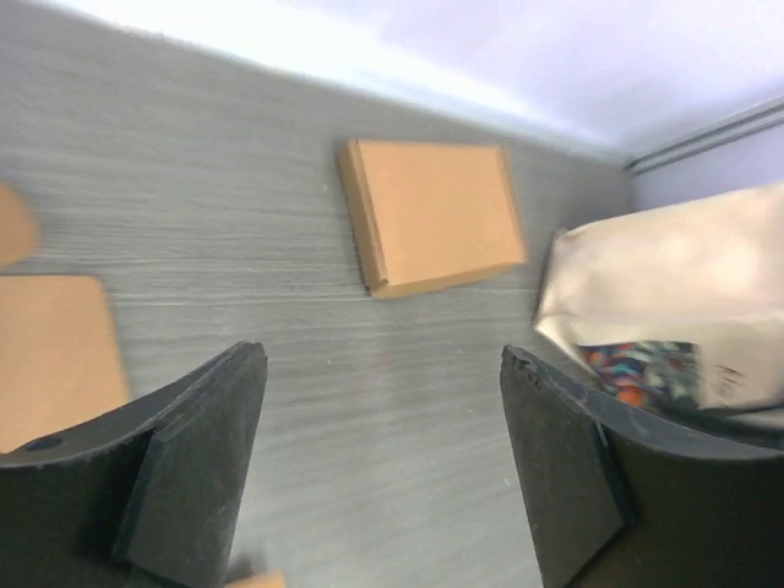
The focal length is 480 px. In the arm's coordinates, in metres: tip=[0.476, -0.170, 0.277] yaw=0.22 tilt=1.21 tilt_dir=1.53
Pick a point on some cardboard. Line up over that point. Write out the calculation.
Cardboard: at (61, 370)
Going straight down, the gripper lands at: (192, 392)
Offset right in the image: about -0.082 m
Offset up in the image: about 0.011 m
Image right, in the arm's axes = (cos(yaw), sin(yaw)) = (cos(0.22), sin(0.22)) = (0.976, 0.218)
Image up, in the arm's axes = (-sin(yaw), cos(yaw)) = (-0.218, 0.976)
Move = offset right * image right + offset up * image up = -0.082 * (0.976, 0.218) + 0.011 * (-0.218, 0.976) = (-0.082, -0.007) m
New position = tip + move = (0.476, -0.170) + (-0.082, -0.007) = (0.394, -0.177) m
Distance to move = sqrt((-0.082)^2 + (-0.007)^2) = 0.082 m
Already lined up (within 0.02 m)? 0.082 >= 0.02, so no
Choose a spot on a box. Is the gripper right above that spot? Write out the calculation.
Box: at (431, 205)
Going straight down, the gripper lands at: (192, 392)
Offset right in the image: about 0.195 m
Offset up in the image: about 0.182 m
Image right, in the arm's axes = (cos(yaw), sin(yaw)) = (cos(0.22), sin(0.22)) = (0.976, 0.218)
Image up, in the arm's axes = (-sin(yaw), cos(yaw)) = (-0.218, 0.976)
Move = offset right * image right + offset up * image up = 0.195 * (0.976, 0.218) + 0.182 * (-0.218, 0.976) = (0.151, 0.220) m
New position = tip + move = (0.476, -0.170) + (0.151, 0.220) = (0.627, 0.050) m
Distance to move = sqrt(0.151^2 + 0.220^2) = 0.267 m
Lined up (within 0.02 m)? 0.267 >= 0.02, so no
